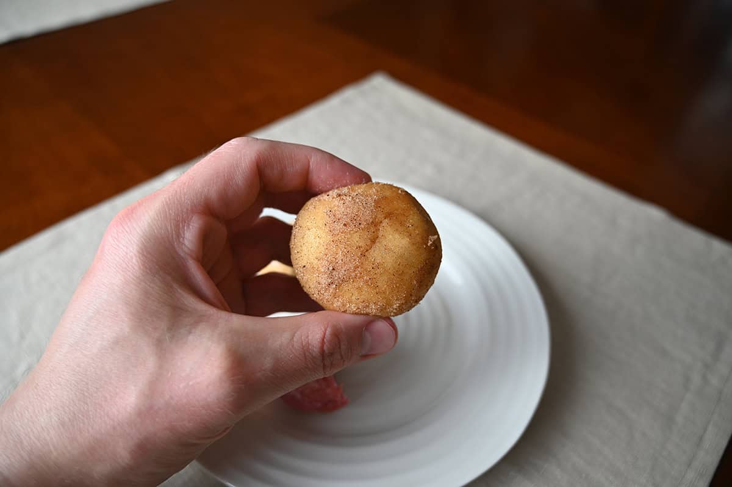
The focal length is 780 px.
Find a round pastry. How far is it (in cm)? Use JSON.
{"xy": [366, 249], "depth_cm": 23.7}
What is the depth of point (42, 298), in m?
0.305
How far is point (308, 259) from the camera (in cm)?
24.3
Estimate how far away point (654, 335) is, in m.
0.302
